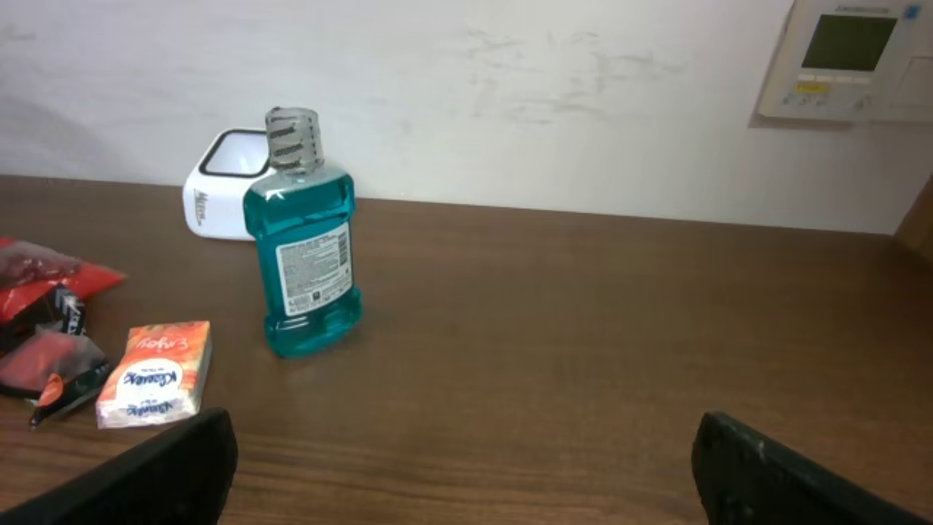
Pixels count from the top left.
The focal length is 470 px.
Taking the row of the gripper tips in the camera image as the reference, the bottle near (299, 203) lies above it.
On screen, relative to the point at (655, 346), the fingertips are lower.
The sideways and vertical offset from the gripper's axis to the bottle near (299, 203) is 10.6 cm left and 2.2 cm down.
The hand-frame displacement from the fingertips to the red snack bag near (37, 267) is 33.8 cm left, 8.8 cm down and 26.0 cm forward.
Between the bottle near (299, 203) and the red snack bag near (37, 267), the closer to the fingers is the bottle.
